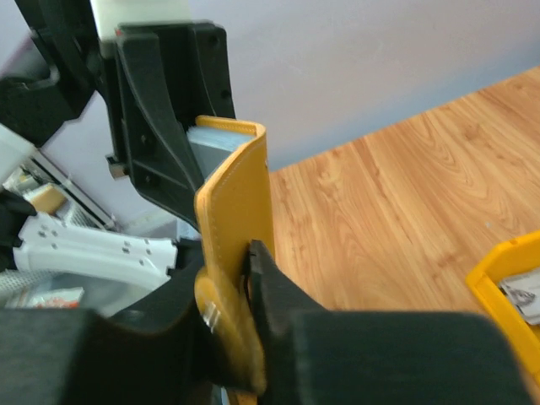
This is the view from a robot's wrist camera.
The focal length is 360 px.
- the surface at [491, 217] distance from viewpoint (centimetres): 54
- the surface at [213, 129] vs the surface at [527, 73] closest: surface at [213, 129]
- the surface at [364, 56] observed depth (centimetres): 67
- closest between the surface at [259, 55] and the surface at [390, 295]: surface at [390, 295]
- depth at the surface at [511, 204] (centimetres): 54
